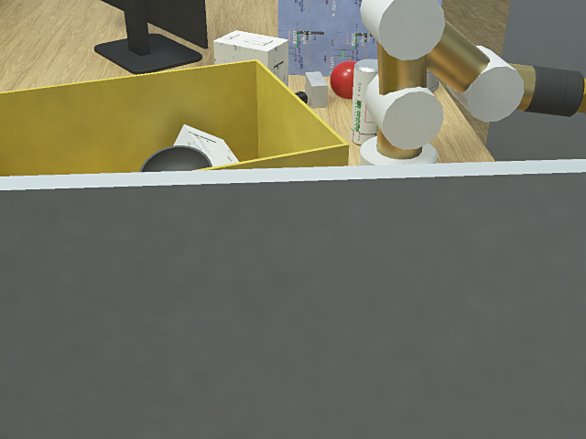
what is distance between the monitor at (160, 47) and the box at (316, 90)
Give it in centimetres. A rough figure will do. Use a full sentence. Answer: The distance from the monitor at (160, 47) to the box at (316, 90) is 47 centimeters.
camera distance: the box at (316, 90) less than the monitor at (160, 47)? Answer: Yes
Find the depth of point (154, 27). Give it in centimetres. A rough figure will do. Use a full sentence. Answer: The camera depth at point (154, 27) is 168 centimeters.
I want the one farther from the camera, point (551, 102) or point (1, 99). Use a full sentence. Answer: Comparing point (1, 99) and point (551, 102), the more distant object is point (551, 102).
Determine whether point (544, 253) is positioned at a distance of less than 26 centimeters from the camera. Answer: No
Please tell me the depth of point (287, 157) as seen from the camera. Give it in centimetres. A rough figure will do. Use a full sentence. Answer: The depth of point (287, 157) is 72 centimeters.
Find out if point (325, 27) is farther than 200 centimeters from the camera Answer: No
